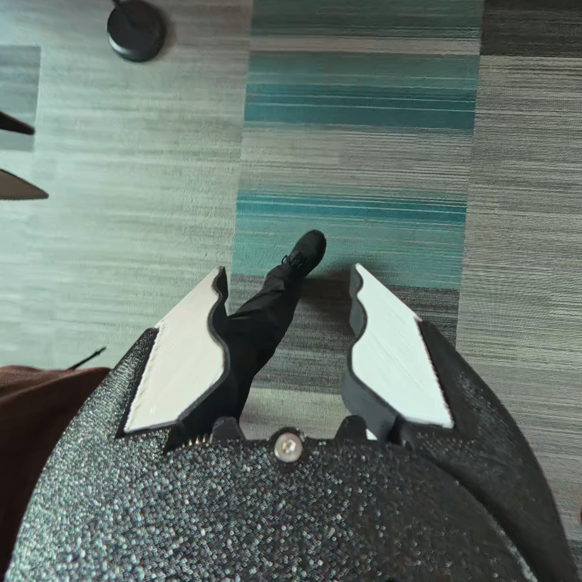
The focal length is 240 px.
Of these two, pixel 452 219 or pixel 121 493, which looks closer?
pixel 121 493

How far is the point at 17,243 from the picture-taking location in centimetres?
106.9

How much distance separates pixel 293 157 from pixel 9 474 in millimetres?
1092

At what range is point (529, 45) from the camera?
951mm

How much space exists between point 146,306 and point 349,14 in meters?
1.458

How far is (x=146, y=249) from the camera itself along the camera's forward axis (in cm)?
103.9

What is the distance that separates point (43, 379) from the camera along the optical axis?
262 mm

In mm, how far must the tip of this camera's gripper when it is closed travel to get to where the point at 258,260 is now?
878

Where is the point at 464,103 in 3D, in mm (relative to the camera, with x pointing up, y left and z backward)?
(740, -687, -965)

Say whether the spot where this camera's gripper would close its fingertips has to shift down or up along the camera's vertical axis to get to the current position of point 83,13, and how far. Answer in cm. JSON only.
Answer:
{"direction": "up", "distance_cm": 117.7}

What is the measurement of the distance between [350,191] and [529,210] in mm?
694

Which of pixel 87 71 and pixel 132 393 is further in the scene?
pixel 87 71

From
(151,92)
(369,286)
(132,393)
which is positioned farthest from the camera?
(151,92)

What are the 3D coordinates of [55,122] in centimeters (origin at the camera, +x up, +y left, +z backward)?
(73.0, 102.2, -105.9)

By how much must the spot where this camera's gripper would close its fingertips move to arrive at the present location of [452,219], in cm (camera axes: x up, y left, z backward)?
(26.8, -64.2, -81.6)

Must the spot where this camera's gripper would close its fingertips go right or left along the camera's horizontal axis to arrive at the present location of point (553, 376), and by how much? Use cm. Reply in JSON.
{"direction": "right", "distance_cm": 101.8}

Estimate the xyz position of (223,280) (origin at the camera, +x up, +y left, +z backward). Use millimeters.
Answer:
(5, 34, -123)

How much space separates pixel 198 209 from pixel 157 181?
0.217 metres

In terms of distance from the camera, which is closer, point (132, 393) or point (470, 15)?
point (132, 393)

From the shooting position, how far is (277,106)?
3.302 ft

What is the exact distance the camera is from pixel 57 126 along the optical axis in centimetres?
105.9

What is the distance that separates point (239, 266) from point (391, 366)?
3.226 ft

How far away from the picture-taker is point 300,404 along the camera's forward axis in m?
1.002

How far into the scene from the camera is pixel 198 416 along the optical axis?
0.063 m

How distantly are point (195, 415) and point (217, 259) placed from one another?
1016 millimetres

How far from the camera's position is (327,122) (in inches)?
39.19

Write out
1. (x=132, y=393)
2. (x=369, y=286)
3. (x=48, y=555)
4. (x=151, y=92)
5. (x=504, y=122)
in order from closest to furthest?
(x=48, y=555)
(x=132, y=393)
(x=369, y=286)
(x=504, y=122)
(x=151, y=92)
